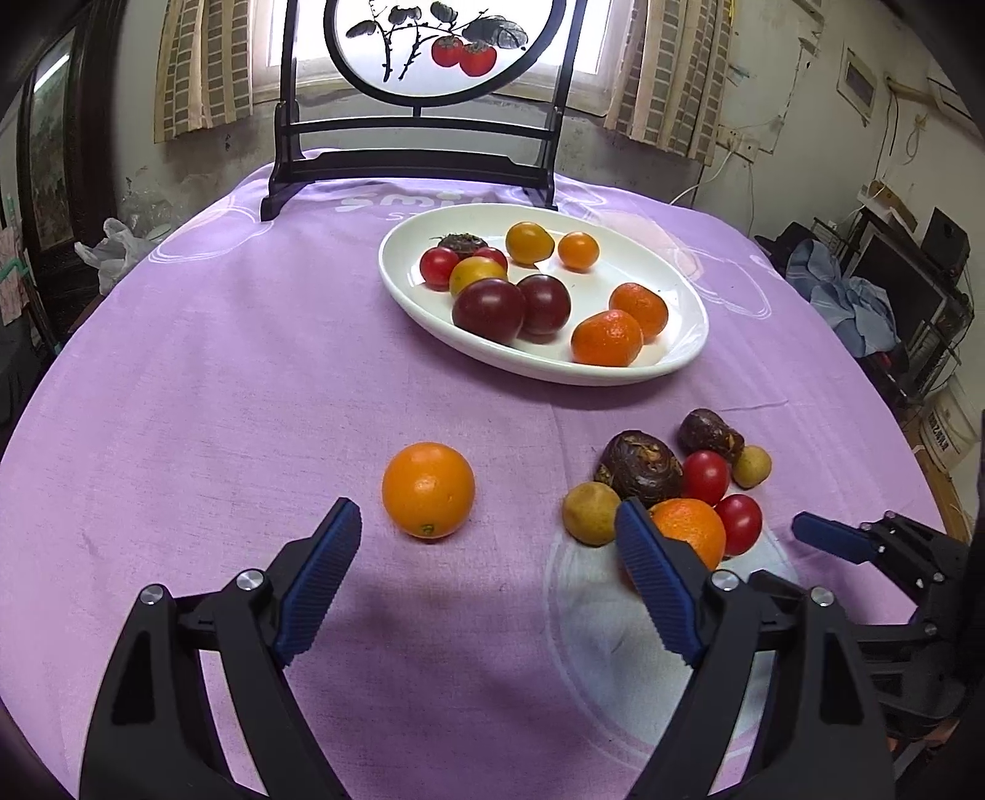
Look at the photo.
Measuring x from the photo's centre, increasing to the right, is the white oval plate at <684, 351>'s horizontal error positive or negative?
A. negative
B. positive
B
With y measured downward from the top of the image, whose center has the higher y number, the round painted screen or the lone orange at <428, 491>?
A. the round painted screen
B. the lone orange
B
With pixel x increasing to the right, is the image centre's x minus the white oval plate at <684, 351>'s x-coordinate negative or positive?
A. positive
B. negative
B
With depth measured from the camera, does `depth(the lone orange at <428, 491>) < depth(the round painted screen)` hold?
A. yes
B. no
A
